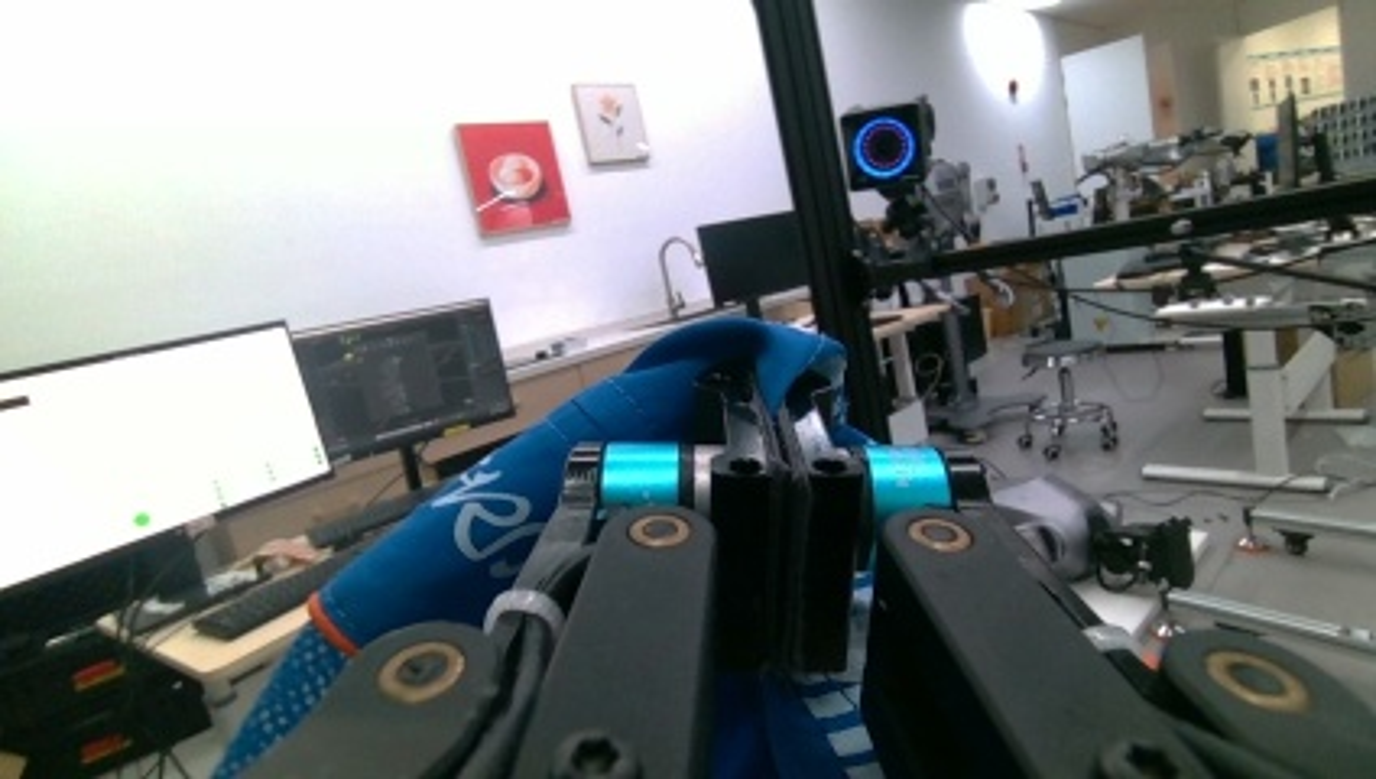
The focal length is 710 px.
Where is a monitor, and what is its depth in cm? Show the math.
Pixel: (751, 248)
Edges: (746, 217), (760, 297)
Apparent size = √((760 − 746)² + (297 − 217)²) = 81 px
Actual size ≈ 35.2 cm
Depth = focal length × actual size / apparent size = 710 × 35.2 / 81 = 308.5 cm
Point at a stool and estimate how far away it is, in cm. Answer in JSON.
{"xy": [1059, 355], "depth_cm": 293.7}
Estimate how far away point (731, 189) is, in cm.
401.5
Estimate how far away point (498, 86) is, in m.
3.18
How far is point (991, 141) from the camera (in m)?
5.30
